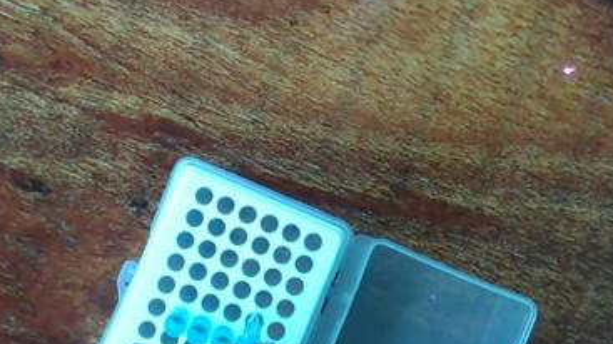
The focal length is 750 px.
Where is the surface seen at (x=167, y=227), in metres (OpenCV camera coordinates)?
(-0.061, 0.025, 0.331)

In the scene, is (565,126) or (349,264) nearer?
(349,264)

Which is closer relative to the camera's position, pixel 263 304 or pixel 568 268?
pixel 263 304

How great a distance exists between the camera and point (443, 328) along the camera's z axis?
1.230ft

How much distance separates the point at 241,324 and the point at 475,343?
119 millimetres

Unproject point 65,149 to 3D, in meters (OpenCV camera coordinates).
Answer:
(-0.124, -0.012, 0.383)

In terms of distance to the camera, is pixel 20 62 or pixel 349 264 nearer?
pixel 349 264

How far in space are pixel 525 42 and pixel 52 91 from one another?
0.248 m

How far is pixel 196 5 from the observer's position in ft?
1.279

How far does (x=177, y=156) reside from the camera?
0.388m

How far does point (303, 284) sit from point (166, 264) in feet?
0.200

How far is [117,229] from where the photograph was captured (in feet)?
1.262

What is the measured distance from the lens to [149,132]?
0.387 metres

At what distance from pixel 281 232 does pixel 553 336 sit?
16.5 centimetres

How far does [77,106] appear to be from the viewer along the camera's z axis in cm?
38.4

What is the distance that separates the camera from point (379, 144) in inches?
15.61

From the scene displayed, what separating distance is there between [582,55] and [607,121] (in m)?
0.036

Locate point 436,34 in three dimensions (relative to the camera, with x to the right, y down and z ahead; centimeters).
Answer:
(6.8, -7.2, 40.0)

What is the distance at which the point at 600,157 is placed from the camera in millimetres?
406

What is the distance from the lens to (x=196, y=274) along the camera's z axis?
0.331 m

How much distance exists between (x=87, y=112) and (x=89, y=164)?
0.027m
